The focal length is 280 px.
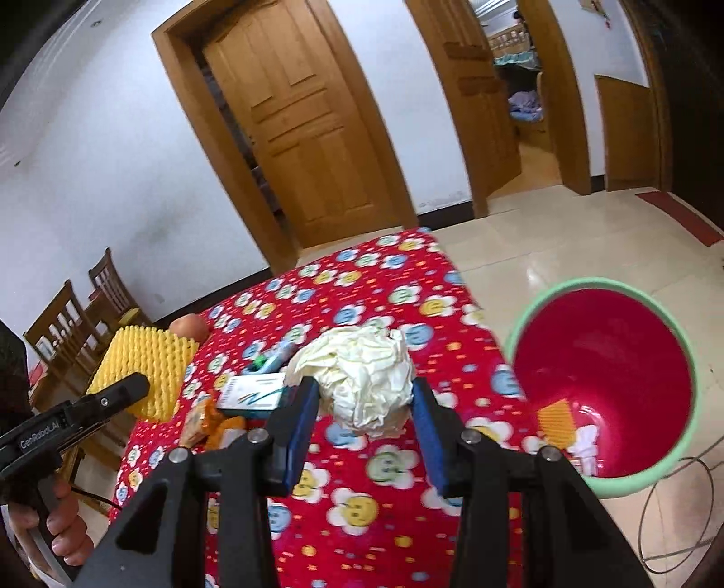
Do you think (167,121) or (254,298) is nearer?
(254,298)

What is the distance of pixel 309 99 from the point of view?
1.264 m

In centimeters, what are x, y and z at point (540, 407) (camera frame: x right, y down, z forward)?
(29.6, 15.4, 37.3)

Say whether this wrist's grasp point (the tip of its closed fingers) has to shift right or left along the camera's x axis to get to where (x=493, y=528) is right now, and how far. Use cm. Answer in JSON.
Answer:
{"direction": "right", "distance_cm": 2.8}

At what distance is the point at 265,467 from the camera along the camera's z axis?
6.7cm

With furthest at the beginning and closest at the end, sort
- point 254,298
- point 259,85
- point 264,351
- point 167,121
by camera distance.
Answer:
1. point 259,85
2. point 167,121
3. point 254,298
4. point 264,351

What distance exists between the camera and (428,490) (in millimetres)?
164

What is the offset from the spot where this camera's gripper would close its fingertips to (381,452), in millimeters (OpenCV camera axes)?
(14, 73, 71)

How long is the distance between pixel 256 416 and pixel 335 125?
1653 mm

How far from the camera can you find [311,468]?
0.677ft

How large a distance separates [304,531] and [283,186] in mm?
1943

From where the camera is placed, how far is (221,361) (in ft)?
1.230

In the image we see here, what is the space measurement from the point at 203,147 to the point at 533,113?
3.372 m

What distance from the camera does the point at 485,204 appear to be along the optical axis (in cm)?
147.8

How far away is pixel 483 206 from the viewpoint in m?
1.477

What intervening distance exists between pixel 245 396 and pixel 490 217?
1666mm

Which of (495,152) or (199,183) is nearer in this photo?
(199,183)

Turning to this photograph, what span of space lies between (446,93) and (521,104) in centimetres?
282.9

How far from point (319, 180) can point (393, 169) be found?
0.546m

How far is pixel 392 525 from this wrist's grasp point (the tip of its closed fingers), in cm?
11.5

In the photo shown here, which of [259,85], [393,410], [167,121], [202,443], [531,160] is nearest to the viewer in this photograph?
[393,410]

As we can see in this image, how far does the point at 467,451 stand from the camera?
0.071 m

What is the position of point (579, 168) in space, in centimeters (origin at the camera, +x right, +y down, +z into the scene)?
(148.5, -99.9, 126.3)

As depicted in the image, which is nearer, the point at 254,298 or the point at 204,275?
the point at 254,298

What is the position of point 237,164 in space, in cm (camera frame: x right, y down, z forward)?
(-75.8, -91.0, 138.5)

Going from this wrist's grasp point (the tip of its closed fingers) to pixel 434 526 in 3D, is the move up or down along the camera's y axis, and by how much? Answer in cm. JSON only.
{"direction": "down", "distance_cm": 10.6}

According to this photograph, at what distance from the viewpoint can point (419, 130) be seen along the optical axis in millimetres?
1194
